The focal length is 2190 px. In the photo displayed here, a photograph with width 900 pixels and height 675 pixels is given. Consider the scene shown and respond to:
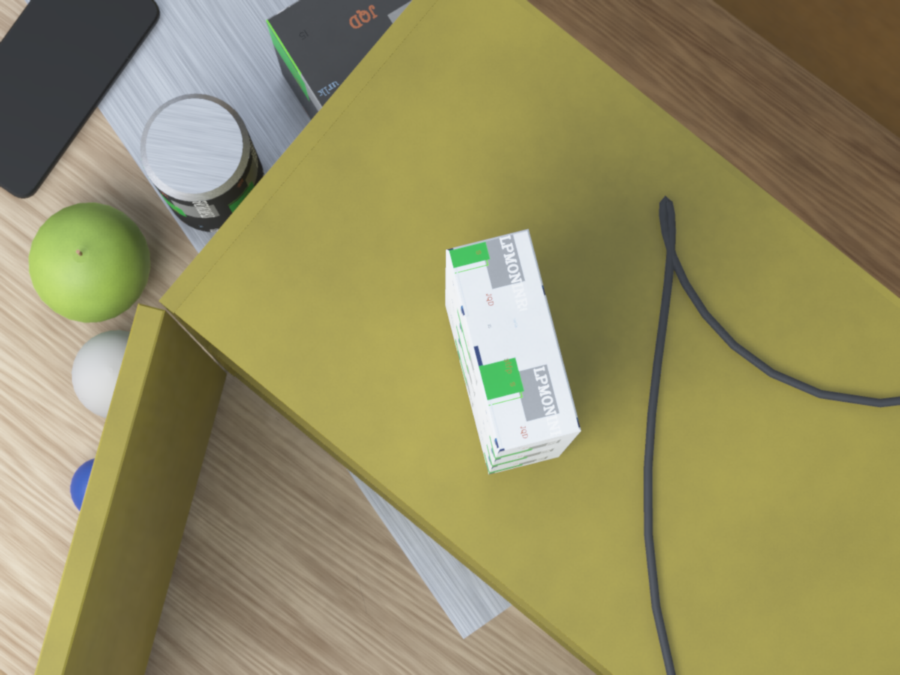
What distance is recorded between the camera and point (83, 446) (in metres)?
1.41

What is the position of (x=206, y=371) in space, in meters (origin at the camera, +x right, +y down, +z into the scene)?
(-0.146, 0.020, 1.312)

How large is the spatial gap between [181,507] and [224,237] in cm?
30.6

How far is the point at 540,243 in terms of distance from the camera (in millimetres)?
1100

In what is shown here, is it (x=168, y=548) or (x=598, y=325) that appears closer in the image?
(x=598, y=325)

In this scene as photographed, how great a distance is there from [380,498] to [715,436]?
0.37 m

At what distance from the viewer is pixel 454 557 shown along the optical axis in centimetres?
139.6

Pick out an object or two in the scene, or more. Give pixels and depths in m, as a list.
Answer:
- box [509, 352]: 0.915 m

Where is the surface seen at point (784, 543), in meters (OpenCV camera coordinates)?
(0.166, 0.102, 1.083)

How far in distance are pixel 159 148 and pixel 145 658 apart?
0.32 metres

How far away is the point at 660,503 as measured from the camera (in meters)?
1.08

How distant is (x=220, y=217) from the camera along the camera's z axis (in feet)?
4.51

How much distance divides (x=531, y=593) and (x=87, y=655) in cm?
23.8

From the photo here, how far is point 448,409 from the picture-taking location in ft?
3.58

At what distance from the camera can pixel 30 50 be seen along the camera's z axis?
1433 millimetres

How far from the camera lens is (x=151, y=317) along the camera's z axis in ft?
3.59

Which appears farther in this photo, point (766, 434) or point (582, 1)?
point (582, 1)

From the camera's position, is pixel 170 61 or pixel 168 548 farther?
pixel 170 61
